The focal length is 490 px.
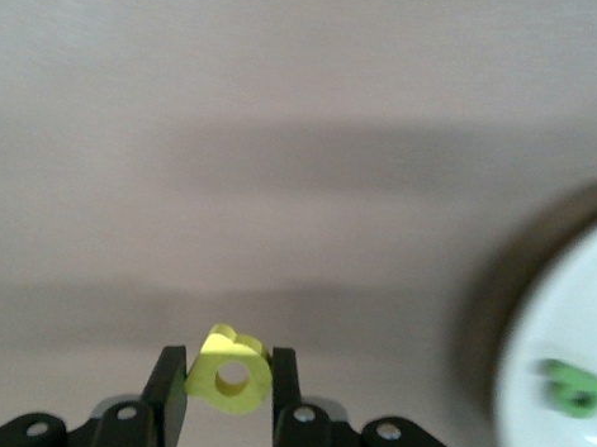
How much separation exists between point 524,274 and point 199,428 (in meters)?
0.177

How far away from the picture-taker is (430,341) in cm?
24.8

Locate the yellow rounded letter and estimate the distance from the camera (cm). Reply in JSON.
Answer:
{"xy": [231, 371], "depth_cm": 15.8}

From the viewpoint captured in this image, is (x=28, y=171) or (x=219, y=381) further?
(x=28, y=171)

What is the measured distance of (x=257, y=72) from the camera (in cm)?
20.4

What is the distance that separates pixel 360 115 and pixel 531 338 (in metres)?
0.133

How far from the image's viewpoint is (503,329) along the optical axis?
25.1 centimetres

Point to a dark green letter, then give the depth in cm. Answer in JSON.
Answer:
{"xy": [574, 390], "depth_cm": 25.6}

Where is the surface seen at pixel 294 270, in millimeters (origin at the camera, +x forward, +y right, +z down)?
(231, -2, 22)

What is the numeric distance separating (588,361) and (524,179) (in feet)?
0.332

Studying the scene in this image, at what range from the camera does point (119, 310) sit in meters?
0.228

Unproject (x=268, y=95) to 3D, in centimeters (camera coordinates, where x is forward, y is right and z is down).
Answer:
(20.7, -1.3, -5.5)

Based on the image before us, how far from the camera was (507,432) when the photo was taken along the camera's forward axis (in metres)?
0.242

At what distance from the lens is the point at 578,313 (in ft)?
0.806

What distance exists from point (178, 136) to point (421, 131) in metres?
0.106

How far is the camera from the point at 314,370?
24.7 centimetres

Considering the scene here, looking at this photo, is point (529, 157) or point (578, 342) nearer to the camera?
point (529, 157)

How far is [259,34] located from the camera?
199 mm

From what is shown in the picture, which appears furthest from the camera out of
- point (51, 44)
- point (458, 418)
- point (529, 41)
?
point (458, 418)
